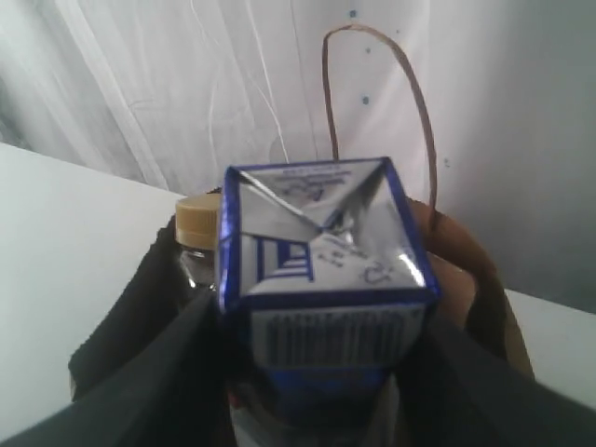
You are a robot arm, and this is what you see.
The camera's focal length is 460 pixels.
range the twisted paper handle @ (416, 91) to the small blue-white carton @ (322, 269): 487 mm
which nearer the twisted paper handle @ (416, 91) or the point at (277, 97): the twisted paper handle @ (416, 91)
the point at (347, 227) z-depth: 87 mm
the point at (453, 343) ↔ the point at (570, 323) distance: 461 mm
closest between the point at (570, 323) and the point at (453, 343): the point at (453, 343)
